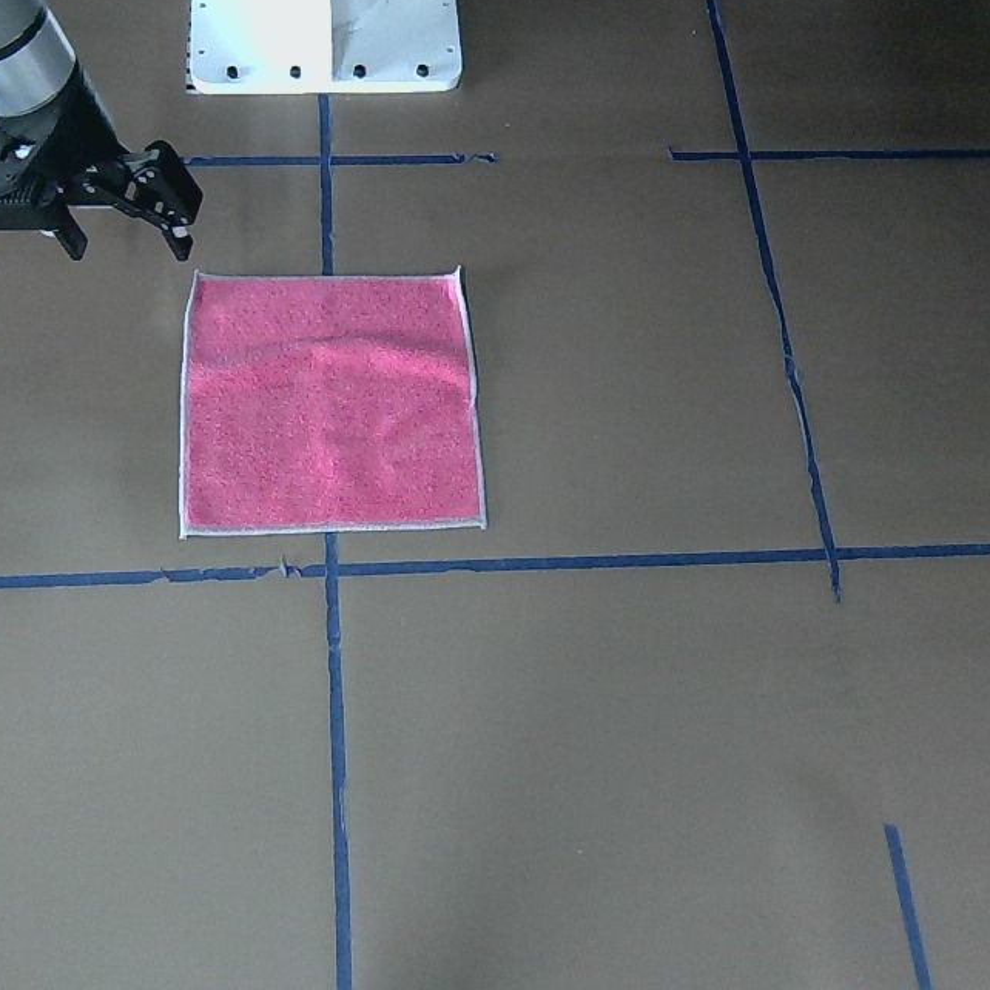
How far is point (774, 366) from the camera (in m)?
0.93
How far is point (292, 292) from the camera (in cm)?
92.9
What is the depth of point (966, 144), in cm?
103.7
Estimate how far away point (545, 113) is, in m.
1.03
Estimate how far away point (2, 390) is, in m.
0.88
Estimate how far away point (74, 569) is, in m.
0.82
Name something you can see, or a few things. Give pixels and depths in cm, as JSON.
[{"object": "pink and grey towel", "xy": [310, 403], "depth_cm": 88.7}]
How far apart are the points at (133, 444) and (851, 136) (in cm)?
74.0
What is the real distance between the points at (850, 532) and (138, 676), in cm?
57.6
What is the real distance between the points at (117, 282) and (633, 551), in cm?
49.6
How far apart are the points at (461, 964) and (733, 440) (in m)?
0.46
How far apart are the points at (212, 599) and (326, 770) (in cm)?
15.5
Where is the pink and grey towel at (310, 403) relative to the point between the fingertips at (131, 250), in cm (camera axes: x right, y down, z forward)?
13.7, 11.9, 4.6
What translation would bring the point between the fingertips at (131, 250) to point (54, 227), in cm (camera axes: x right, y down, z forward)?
-5.0, -1.2, -3.2
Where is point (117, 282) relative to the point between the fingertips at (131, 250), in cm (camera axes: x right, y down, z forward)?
-3.6, 1.2, 9.2
